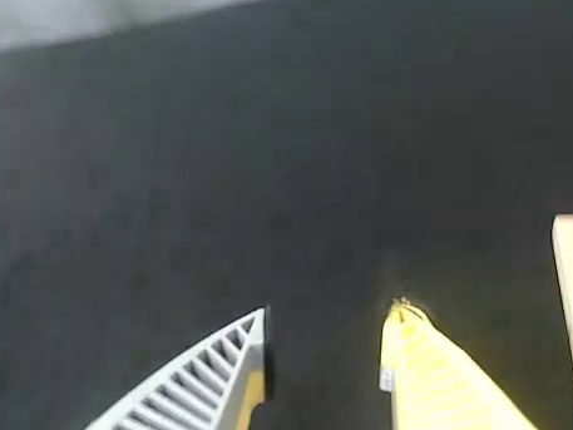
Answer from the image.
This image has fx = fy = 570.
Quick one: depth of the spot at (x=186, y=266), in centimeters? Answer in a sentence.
In this image, the depth of the spot at (x=186, y=266) is roughly 28.7 centimeters.
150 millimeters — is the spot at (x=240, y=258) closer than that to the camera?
no
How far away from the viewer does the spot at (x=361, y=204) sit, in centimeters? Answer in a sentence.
In camera coordinates, the spot at (x=361, y=204) has a depth of 28.8 centimeters.
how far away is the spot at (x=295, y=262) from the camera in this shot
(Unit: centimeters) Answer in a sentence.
In camera coordinates, the spot at (x=295, y=262) has a depth of 27.4 centimeters.
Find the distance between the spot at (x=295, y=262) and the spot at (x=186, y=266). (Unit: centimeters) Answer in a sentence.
In the real scene, the spot at (x=295, y=262) and the spot at (x=186, y=266) are separated by 5.6 centimeters, point to point.
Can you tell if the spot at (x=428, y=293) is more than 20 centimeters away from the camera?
yes
